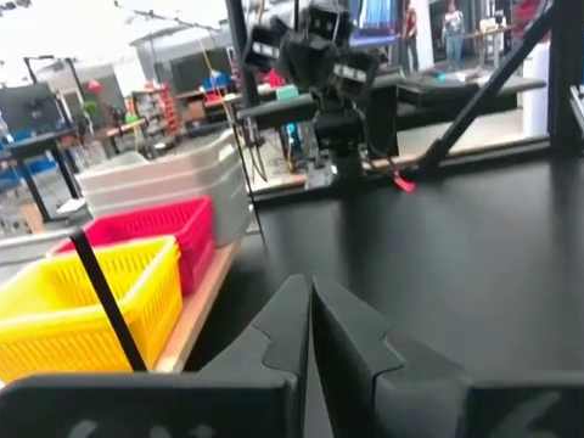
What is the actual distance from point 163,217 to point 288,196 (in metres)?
0.268

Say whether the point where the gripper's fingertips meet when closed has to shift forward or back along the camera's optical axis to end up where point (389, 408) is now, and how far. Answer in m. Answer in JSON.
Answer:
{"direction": "back", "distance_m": 0.057}

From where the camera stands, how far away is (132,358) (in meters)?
0.299

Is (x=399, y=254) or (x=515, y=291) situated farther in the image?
(x=399, y=254)

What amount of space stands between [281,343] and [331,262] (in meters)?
0.416

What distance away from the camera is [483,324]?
1.111 feet

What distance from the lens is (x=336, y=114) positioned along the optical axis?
67.1 centimetres

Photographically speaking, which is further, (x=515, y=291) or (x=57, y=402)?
(x=515, y=291)

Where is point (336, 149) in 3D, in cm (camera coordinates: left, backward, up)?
(-7.8, -70.5, 12.4)

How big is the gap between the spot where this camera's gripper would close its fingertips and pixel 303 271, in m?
0.359

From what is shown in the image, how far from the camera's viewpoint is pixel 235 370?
2.25 inches

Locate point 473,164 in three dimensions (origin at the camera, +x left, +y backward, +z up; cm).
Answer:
(-31.3, -69.1, 9.3)

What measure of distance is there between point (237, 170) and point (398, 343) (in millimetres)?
516

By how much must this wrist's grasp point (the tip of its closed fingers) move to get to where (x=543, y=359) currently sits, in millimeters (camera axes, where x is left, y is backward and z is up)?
(-179, -184, -83)

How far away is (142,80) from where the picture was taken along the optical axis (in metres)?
3.432

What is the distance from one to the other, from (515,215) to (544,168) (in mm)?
179

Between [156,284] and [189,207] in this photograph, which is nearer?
[156,284]

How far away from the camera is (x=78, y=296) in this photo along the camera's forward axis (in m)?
0.437

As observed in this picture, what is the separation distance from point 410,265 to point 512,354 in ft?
0.493

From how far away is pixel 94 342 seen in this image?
0.303 m

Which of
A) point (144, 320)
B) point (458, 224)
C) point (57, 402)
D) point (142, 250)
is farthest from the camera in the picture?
point (458, 224)

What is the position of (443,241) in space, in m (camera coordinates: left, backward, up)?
(-0.179, -0.474, -0.027)

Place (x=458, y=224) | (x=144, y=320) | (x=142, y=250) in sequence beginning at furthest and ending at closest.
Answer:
(x=458, y=224)
(x=142, y=250)
(x=144, y=320)

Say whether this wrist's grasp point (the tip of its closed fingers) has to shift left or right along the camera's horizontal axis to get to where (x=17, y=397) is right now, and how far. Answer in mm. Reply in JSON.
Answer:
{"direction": "left", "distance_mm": 29}

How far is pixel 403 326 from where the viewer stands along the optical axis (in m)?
0.353

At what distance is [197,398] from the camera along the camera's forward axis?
0.034 meters

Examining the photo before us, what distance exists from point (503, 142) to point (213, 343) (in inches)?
24.23
